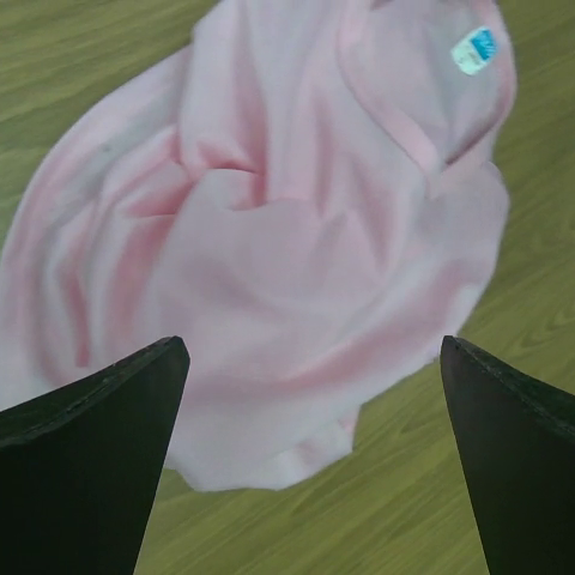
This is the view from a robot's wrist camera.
(1) From the camera's view, which way, right or left, would the gripper need to slide to meet the small neck label at (473, 53)?
Options: left | right
Solution: right
(2) If the wrist camera were remounted upside down, on which side of the gripper would the small neck label at (473, 53) show up in its photos, right or left?
Options: right | left
Solution: left
